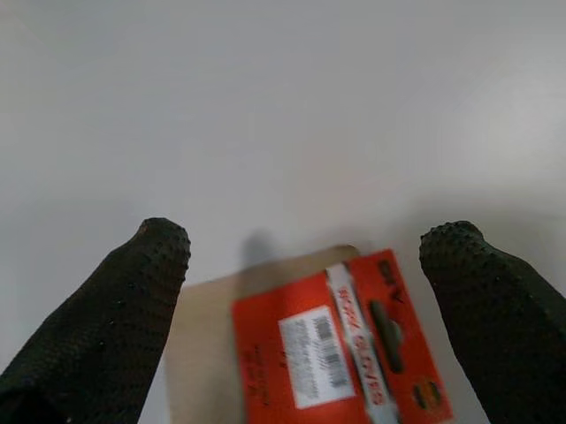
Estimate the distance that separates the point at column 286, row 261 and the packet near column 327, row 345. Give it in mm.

about 37 millimeters

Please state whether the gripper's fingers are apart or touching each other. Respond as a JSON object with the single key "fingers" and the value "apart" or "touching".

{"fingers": "apart"}

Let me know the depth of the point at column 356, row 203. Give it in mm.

about 146 millimeters

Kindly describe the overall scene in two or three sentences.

The photograph shows a largely bare, pale grey surface viewed from a gripper-mounted camera, with a dark textured finger on each side. Near the bottom is a red, packet-like item bearing a white barcode label and a pale strip with lettering, with a plain tan item beside and behind it. The image is somewhat blurred, so the printed text is difficult to read.

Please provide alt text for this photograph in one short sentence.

A red item with a barcode and a tan item lie on a pale surface between two black gripper fingers.

